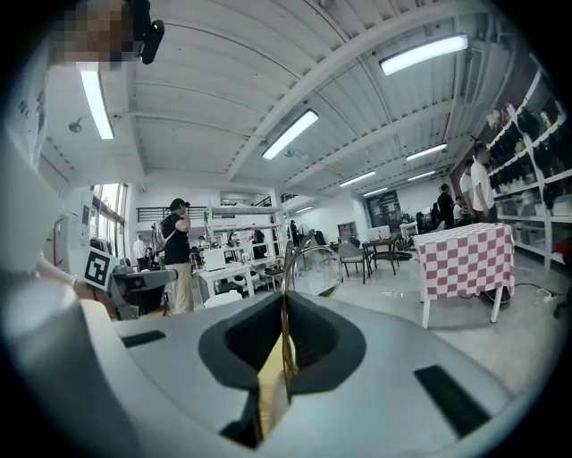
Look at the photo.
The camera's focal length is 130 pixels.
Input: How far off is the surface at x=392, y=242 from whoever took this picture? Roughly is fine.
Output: About 2.1 meters.
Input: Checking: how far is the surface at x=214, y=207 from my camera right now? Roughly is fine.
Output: About 2.5 meters.
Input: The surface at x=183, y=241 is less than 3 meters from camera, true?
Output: Yes.
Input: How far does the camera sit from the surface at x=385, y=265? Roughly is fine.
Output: About 2.6 meters.
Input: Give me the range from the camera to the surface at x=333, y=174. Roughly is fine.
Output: About 4.2 meters.
